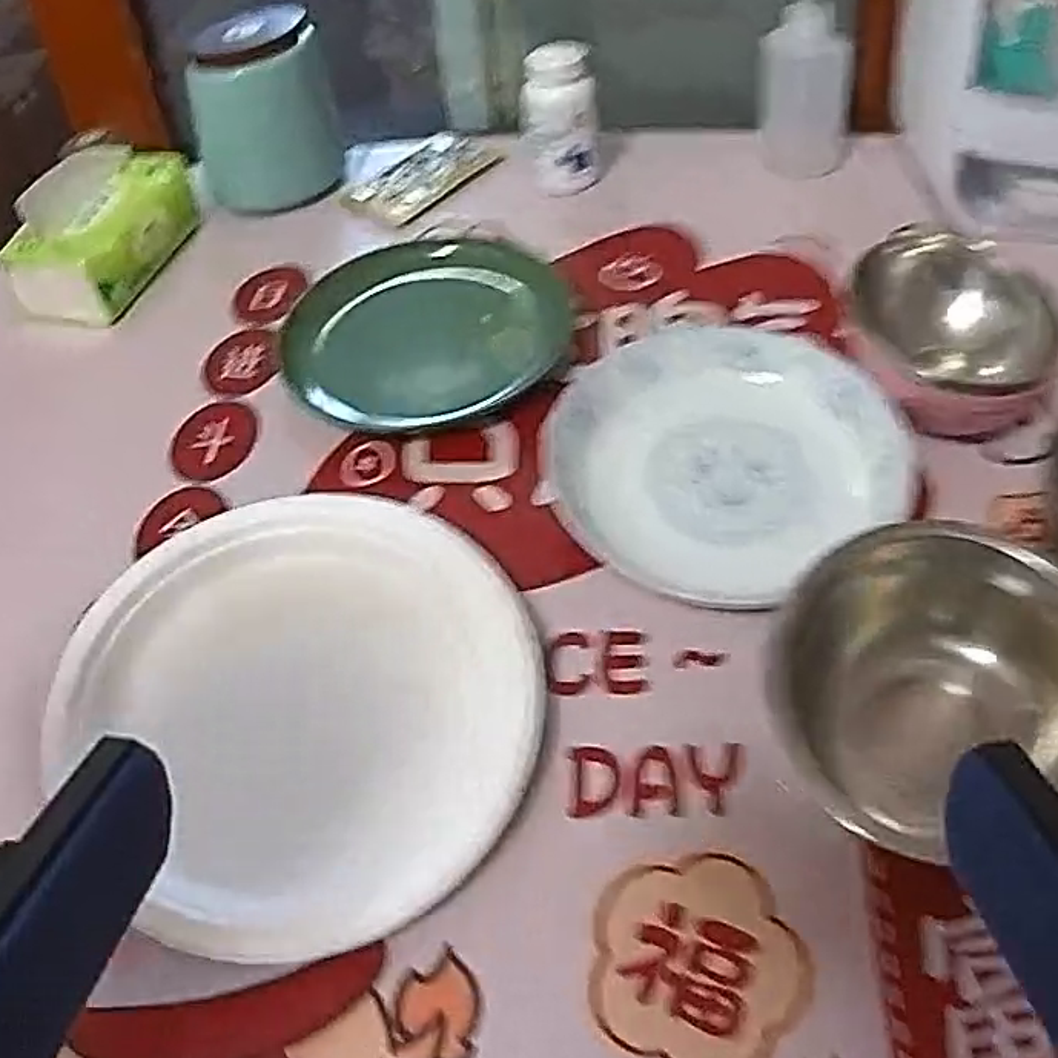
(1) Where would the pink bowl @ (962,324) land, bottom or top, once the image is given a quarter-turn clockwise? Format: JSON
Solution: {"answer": "bottom"}
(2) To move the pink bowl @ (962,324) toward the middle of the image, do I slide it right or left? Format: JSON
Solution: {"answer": "left"}
